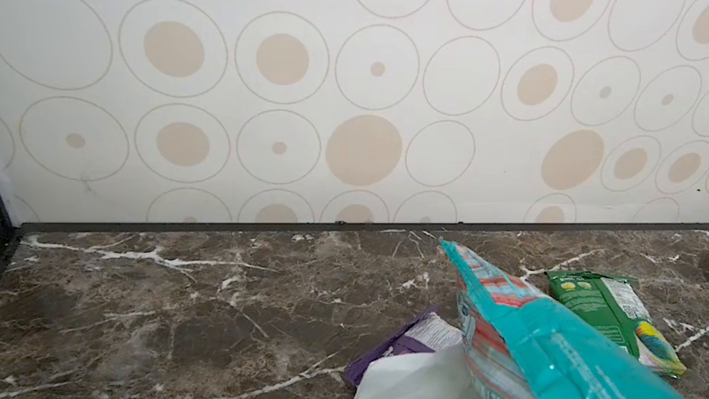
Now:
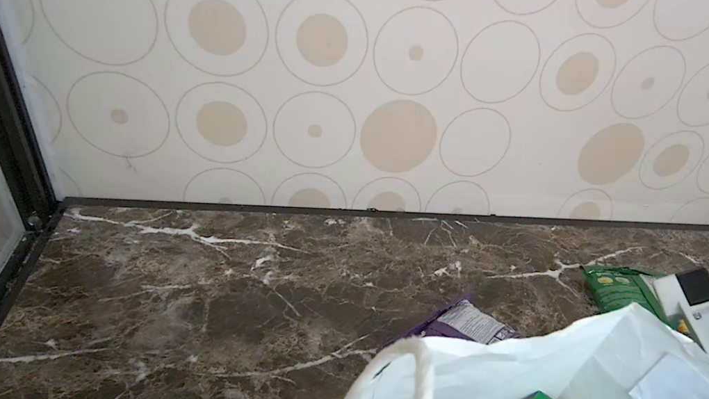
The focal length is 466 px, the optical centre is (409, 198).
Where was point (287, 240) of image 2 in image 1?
[254, 258]
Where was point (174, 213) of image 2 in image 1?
[137, 236]
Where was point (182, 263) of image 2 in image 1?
[146, 289]
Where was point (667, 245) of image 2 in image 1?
[628, 246]
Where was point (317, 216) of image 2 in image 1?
[284, 232]
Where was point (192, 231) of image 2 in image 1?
[156, 254]
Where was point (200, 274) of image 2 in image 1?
[165, 299]
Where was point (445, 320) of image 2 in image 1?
[412, 335]
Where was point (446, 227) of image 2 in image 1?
[414, 238]
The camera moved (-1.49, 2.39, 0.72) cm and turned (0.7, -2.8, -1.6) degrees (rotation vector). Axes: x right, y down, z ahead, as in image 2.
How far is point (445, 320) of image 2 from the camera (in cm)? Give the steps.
Same point in image 1: (412, 335)
Lens distortion: small, but non-square pixels can throw off triangulation
Depth by eye ≈ 50.1 cm
